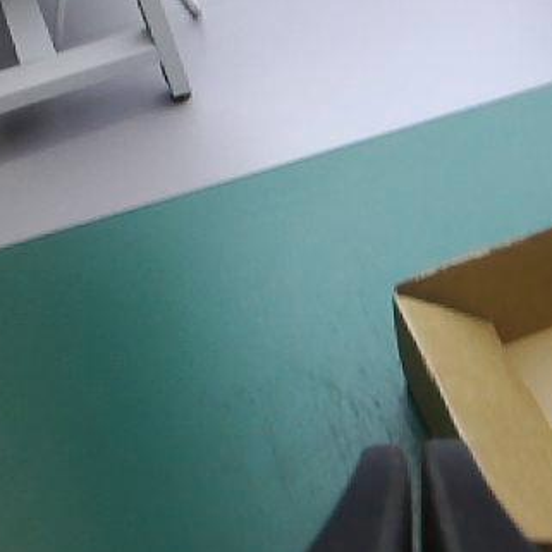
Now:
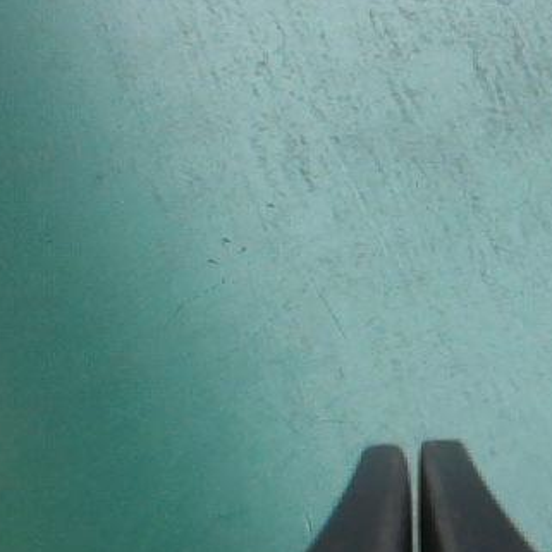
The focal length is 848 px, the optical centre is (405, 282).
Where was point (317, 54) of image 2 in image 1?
hidden
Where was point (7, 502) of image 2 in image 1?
out of view
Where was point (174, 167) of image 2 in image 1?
out of view
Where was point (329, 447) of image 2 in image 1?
out of view
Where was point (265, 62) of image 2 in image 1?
hidden
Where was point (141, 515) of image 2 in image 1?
out of view
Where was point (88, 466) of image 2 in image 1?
out of view
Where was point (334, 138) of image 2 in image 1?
hidden
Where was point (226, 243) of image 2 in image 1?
out of view
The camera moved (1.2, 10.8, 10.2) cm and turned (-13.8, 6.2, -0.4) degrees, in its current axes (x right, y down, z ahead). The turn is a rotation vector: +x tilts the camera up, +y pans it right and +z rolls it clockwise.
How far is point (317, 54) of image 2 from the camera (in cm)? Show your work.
In image 1: hidden, so can't triangulate
Depth by eye ≈ 48.3 cm
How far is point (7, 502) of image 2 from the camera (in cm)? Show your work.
In image 1: out of view, so can't triangulate
Depth by eye ≈ 37.7 cm
